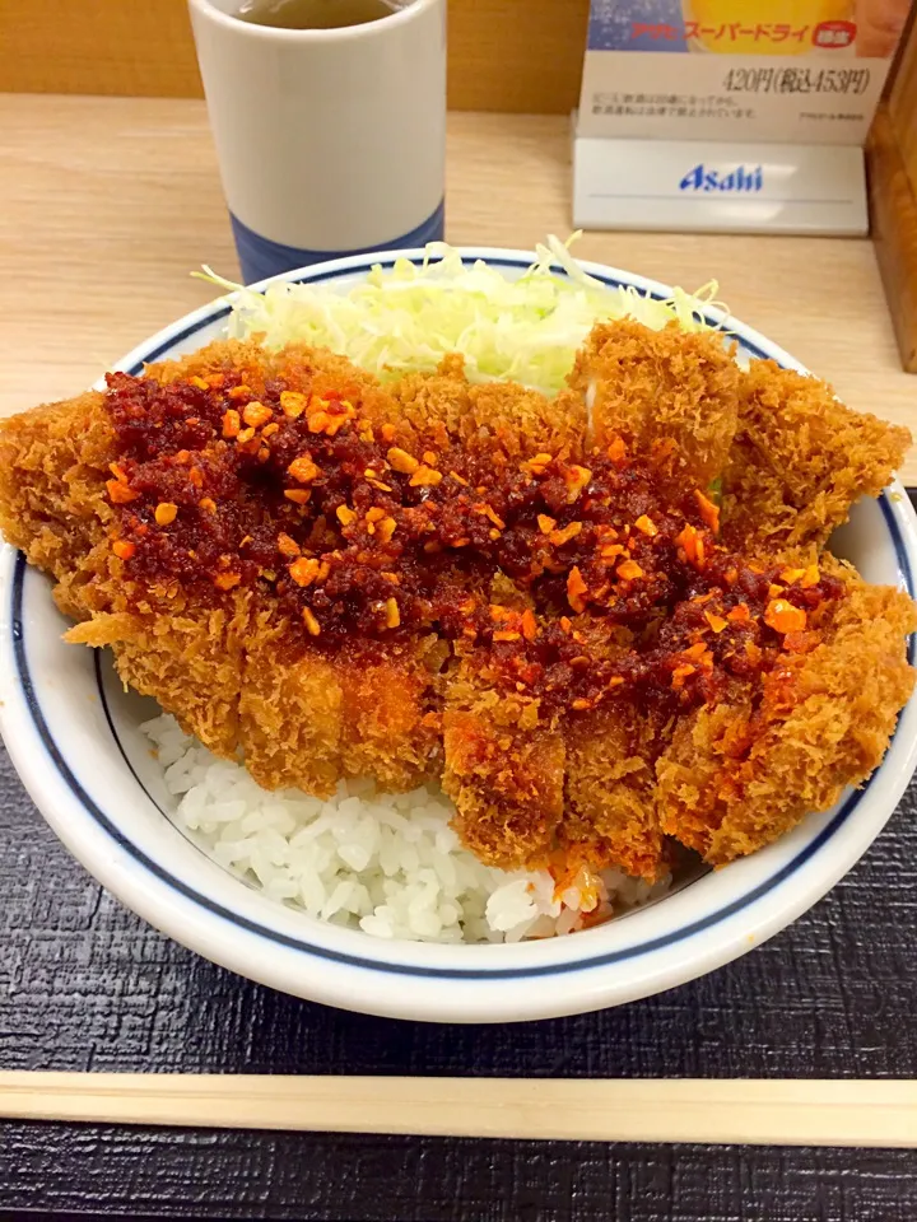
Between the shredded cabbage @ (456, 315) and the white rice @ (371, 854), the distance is 129 millimetres.
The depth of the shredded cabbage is 305 millimetres.
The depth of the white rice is 259 millimetres.
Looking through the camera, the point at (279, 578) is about 249 millimetres away.
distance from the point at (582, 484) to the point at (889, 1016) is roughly 124 millimetres
